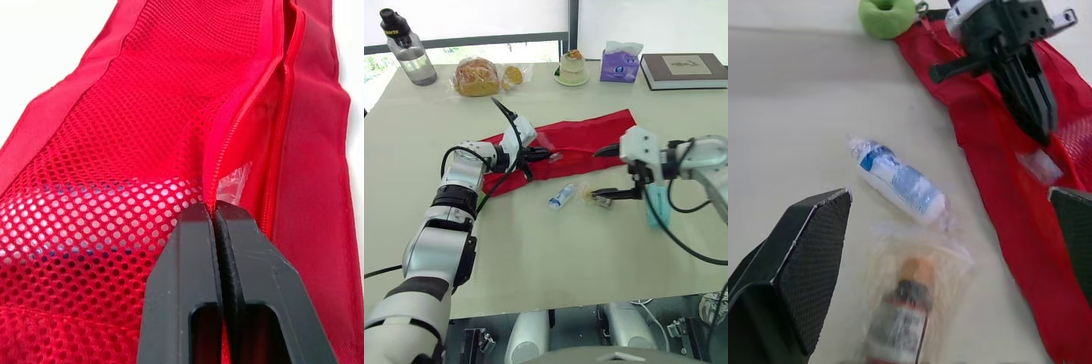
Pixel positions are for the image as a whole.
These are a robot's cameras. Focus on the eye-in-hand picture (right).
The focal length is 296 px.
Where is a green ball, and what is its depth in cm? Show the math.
Pixel: (887, 16)
Opposite edges: (859, 20), (914, 20)
Span in the image = 914 - 859 = 55 px
Real span: about 5.5 cm
Depth = focal length * real span / span in the image = 296 * 5.5 / 55 = 29.6 cm
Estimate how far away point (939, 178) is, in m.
0.224
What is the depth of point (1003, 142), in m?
0.240
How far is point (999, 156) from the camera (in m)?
0.237
